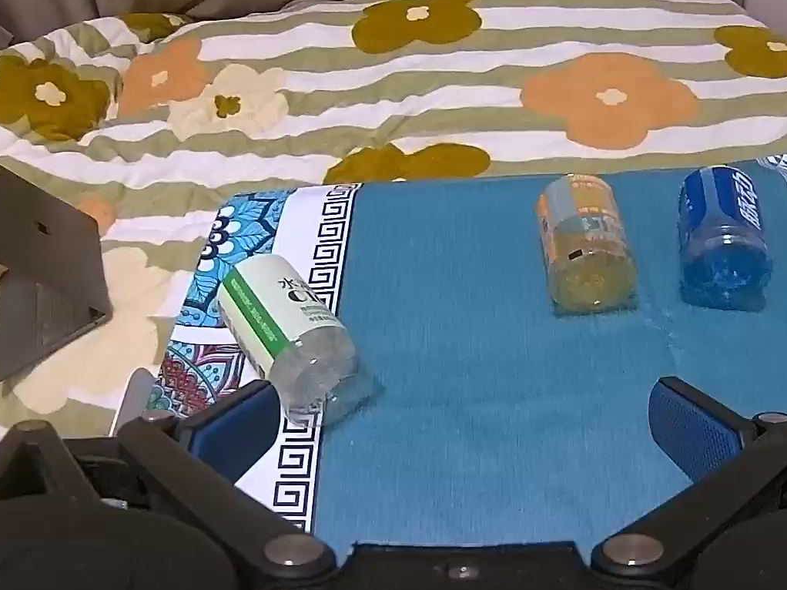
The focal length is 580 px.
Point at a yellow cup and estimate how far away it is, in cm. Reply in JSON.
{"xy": [587, 244], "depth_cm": 35.0}
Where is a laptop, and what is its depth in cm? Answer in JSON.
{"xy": [41, 275], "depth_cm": 58.4}
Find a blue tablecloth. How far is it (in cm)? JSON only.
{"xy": [476, 336], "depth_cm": 37.9}
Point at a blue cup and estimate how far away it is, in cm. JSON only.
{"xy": [722, 236], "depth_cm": 34.1}
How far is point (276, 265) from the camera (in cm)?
35.8
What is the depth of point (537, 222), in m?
0.406
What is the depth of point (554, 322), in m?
0.382
